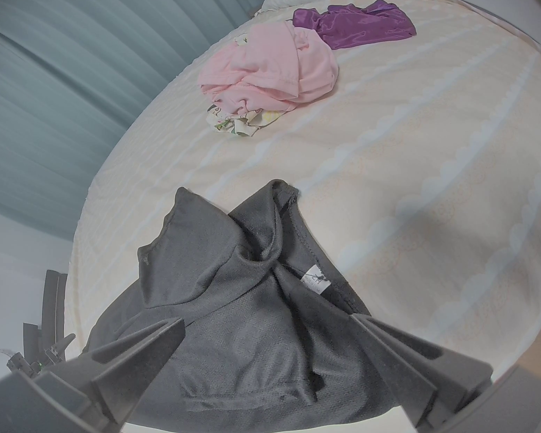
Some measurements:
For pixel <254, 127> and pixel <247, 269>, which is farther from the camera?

Pixel <254, 127>.

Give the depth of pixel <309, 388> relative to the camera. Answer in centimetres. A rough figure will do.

~9 centimeters.

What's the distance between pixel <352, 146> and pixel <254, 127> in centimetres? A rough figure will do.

~13 centimeters.

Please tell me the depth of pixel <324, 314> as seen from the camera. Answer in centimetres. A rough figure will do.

~11 centimeters.

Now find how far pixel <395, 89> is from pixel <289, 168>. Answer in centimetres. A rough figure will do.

~17 centimeters.

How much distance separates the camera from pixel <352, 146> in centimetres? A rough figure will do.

~16 centimeters.

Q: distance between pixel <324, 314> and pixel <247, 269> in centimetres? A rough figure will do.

~7 centimeters.

